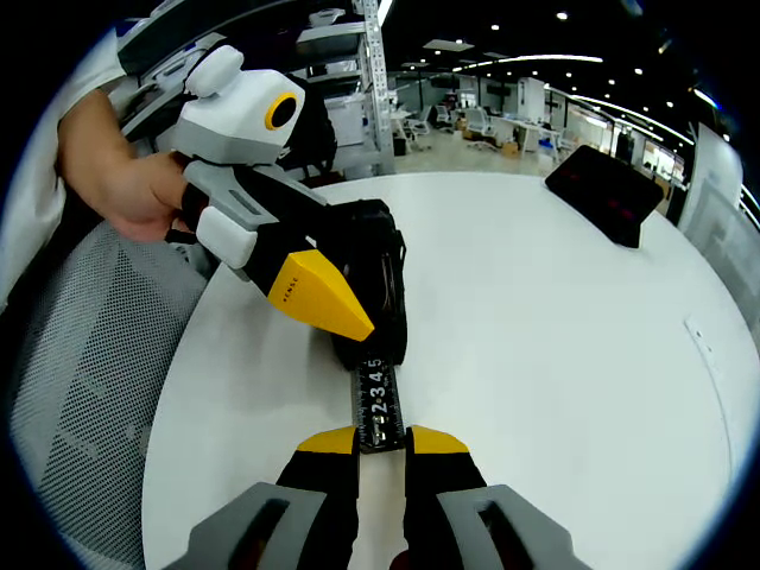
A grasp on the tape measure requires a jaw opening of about 2.2 cm.
